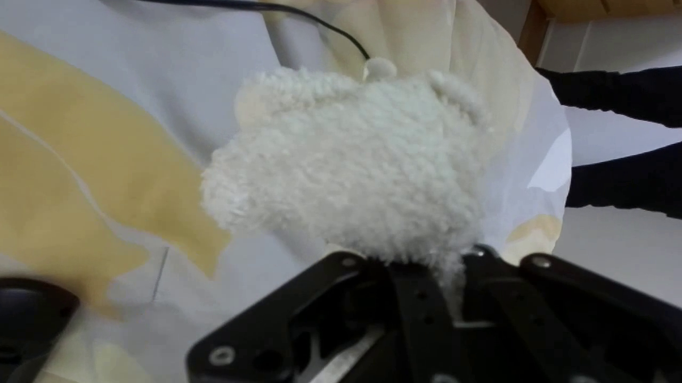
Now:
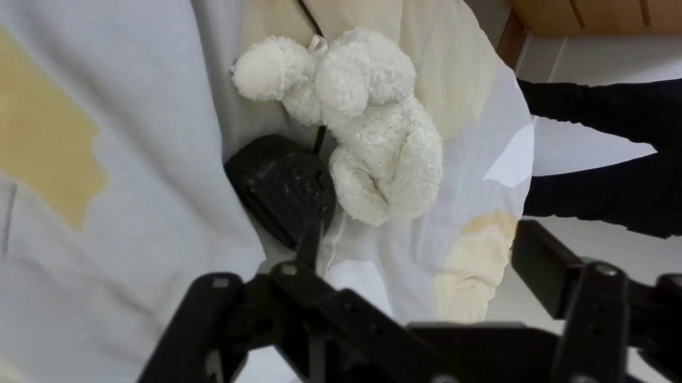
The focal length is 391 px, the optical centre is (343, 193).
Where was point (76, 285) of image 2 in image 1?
[207, 322]
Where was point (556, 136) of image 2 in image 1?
[589, 124]
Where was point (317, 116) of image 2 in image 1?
hidden
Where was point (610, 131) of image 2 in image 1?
[642, 118]
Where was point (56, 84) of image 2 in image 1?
[193, 164]
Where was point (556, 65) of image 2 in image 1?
[582, 51]
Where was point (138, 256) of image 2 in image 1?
[251, 293]
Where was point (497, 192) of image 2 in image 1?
[539, 198]
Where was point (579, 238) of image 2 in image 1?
[618, 227]
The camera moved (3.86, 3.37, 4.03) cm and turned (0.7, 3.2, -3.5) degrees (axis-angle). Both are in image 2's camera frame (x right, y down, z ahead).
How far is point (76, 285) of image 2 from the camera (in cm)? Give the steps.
Match in image 1: (207, 322)
Lens distortion: small
Corrected for the turn = (207, 322) rotated by (-0.7, -3.2, 3.5) degrees = (173, 321)
Parallax in x = 173 - 76 = 97 px
Pixels from centre = 173 - 343 = -170 px
Depth = (focal length * move right - pixels from centre * move ahead) / parallax = (391 * 3.86 - (-170) * 4.03) / 97 = (1509.26 - (-685.1)) / 97 = 2194.36 / 97 = 22.6 cm
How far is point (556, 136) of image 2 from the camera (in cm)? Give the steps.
Match in image 1: (589, 124)
Lens distortion: small
Corrected for the turn = (589, 124) rotated by (-0.7, -3.2, 3.5) degrees = (563, 145)
Parallax in y = 145 - 136 = 9 px, too small to triangulate
Depth by eye: about 164.3 cm
